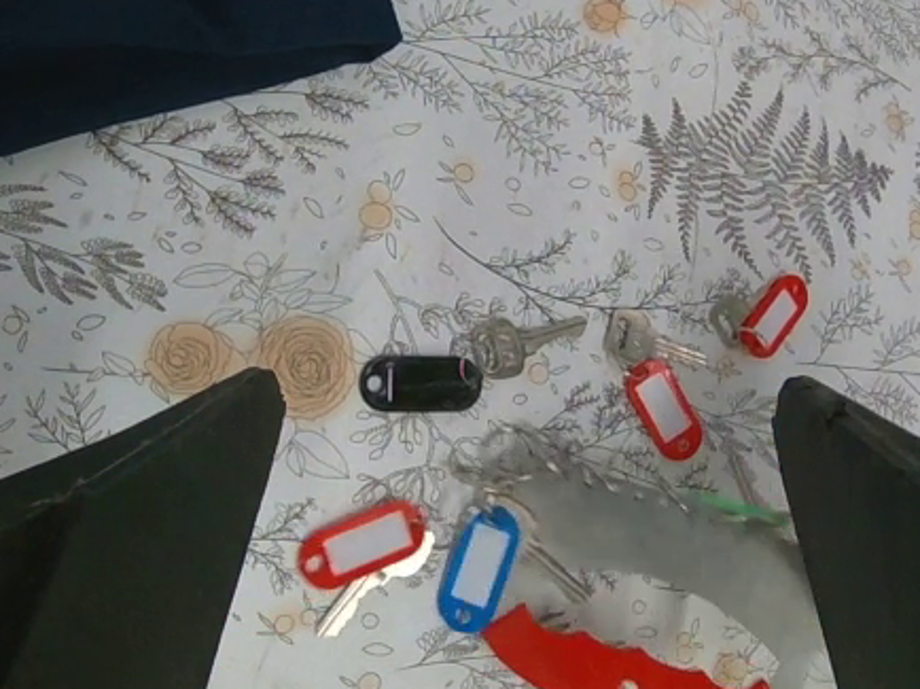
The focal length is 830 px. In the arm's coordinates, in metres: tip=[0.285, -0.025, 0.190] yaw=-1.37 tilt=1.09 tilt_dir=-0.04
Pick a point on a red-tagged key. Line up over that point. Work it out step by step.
Red-tagged key: at (384, 535)
Going straight down, the gripper lands at: (328, 404)
Gap right in the picture ≈ 0.023 m
Gap up in the picture ≈ -0.049 m
Picture right, in the arm's axes = (cos(yaw), sin(yaw)) = (cos(-1.37), sin(-1.37)) = (0.199, -0.980)
Picture up, in the arm's axes = (-sin(yaw), cos(yaw)) = (0.980, 0.199)
Move = gap right × picture right + gap up × picture up = 0.023 × (0.199, -0.980) + (-0.049) × (0.980, 0.199) = (-0.043, -0.032) m
Goal = tip + move = (0.285, -0.025) + (-0.043, -0.032) = (0.242, -0.057) m
Length of the move = √((-0.043)² + (-0.032)²) = 0.054 m
Lined up to begin with (within 0.02 m)? 0.054 ≥ 0.02, so no
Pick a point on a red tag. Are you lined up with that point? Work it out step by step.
Red tag: at (656, 397)
Going straight down, the gripper lands at: (328, 404)
Gap right in the picture ≈ 0.141 m
Gap up in the picture ≈ 0.003 m
Picture right, in the arm's axes = (cos(yaw), sin(yaw)) = (cos(-1.37), sin(-1.37)) = (0.199, -0.980)
Picture up, in the arm's axes = (-sin(yaw), cos(yaw)) = (0.980, 0.199)
Move = gap right × picture right + gap up × picture up = 0.141 × (0.199, -0.980) + 0.003 × (0.980, 0.199) = (0.031, -0.138) m
Goal = tip + move = (0.285, -0.025) + (0.031, -0.138) = (0.316, -0.163) m
Length of the move = √(0.031² + (-0.138)²) = 0.141 m
Lined up (within 0.02 m)? 0.141 ≥ 0.02, so no
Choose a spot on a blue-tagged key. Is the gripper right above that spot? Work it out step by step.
Blue-tagged key: at (482, 556)
Going straight down, the gripper lands at: (328, 404)
Gap right in the picture ≈ 0.061 m
Gap up in the picture ≈ -0.059 m
Picture right, in the arm's axes = (cos(yaw), sin(yaw)) = (cos(-1.37), sin(-1.37)) = (0.199, -0.980)
Picture up, in the arm's axes = (-sin(yaw), cos(yaw)) = (0.980, 0.199)
Move = gap right × picture right + gap up × picture up = 0.061 × (0.199, -0.980) + (-0.059) × (0.980, 0.199) = (-0.046, -0.072) m
Goal = tip + move = (0.285, -0.025) + (-0.046, -0.072) = (0.239, -0.097) m
Length of the move = √((-0.046)² + (-0.072)²) = 0.085 m
Lined up (within 0.02 m)? 0.085 ≥ 0.02, so no
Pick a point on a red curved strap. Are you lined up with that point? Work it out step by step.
Red curved strap: at (620, 687)
Going straight down, the gripper lands at: (328, 404)
Gap right in the picture ≈ 0.105 m
Gap up in the picture ≈ -0.106 m
Picture right, in the arm's axes = (cos(yaw), sin(yaw)) = (cos(-1.37), sin(-1.37)) = (0.199, -0.980)
Picture up, in the arm's axes = (-sin(yaw), cos(yaw)) = (0.980, 0.199)
Move = gap right × picture right + gap up × picture up = 0.105 × (0.199, -0.980) + (-0.106) × (0.980, 0.199) = (-0.083, -0.124) m
Goal = tip + move = (0.285, -0.025) + (-0.083, -0.124) = (0.202, -0.149) m
Length of the move = √((-0.083)² + (-0.124)²) = 0.149 m
Lined up (within 0.02 m)? 0.149 ≥ 0.02, so no
